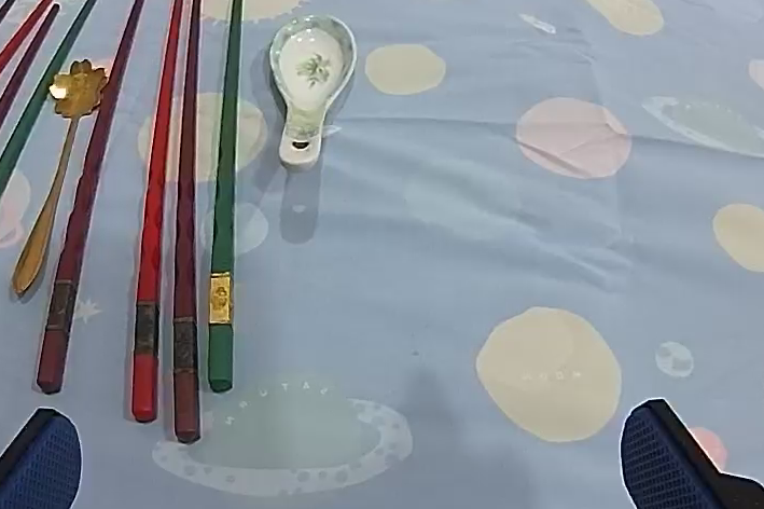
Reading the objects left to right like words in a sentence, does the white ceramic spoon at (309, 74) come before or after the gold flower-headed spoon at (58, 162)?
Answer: after
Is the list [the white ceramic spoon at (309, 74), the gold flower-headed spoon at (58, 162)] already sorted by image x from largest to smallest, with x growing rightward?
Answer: yes
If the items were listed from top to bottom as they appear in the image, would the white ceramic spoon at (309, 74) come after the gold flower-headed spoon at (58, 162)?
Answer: no
